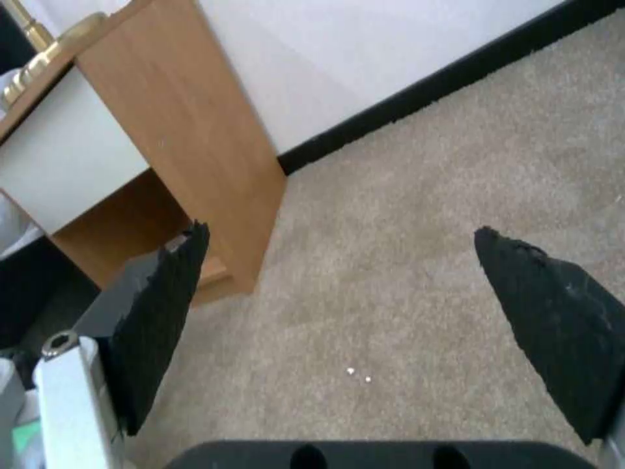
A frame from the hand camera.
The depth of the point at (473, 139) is 0.582 m.
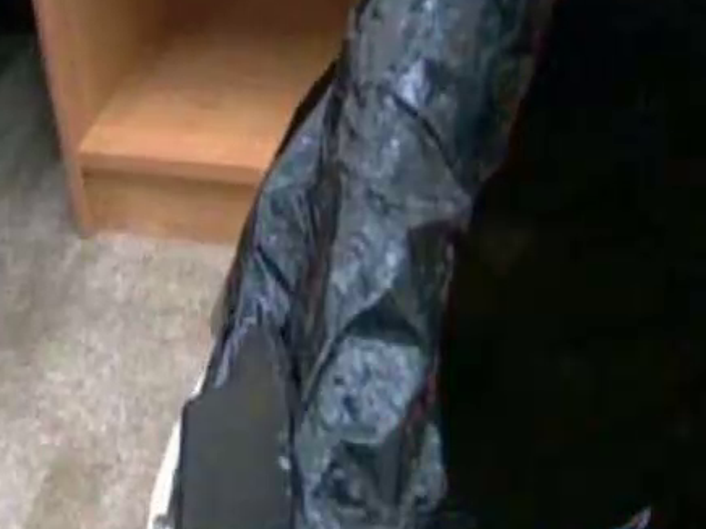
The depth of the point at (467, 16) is 0.123 m.
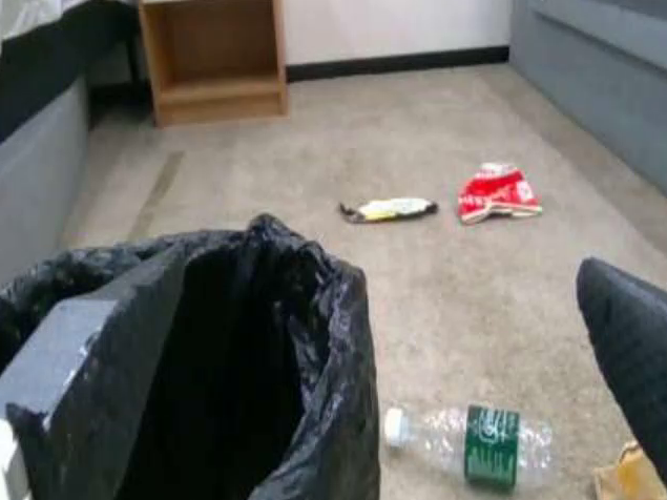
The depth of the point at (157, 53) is 1.565 m.
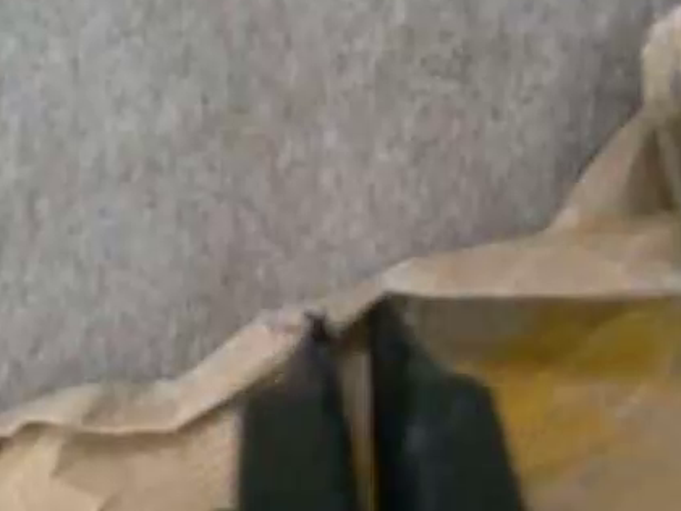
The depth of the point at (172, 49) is 0.138 m.
